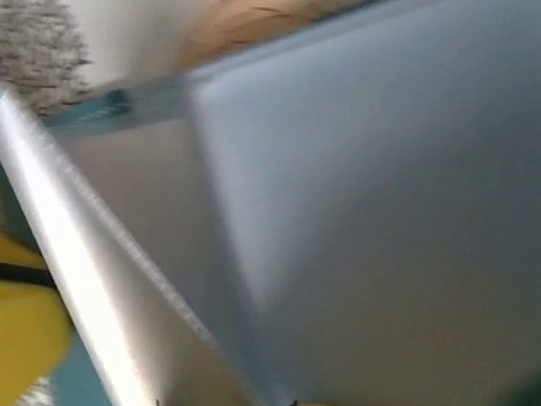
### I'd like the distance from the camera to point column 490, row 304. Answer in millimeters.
I'd say 85 mm.

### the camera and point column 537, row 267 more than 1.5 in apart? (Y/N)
Y

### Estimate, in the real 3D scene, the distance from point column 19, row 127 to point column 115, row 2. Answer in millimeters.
32 mm or so.

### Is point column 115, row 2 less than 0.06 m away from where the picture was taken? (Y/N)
N

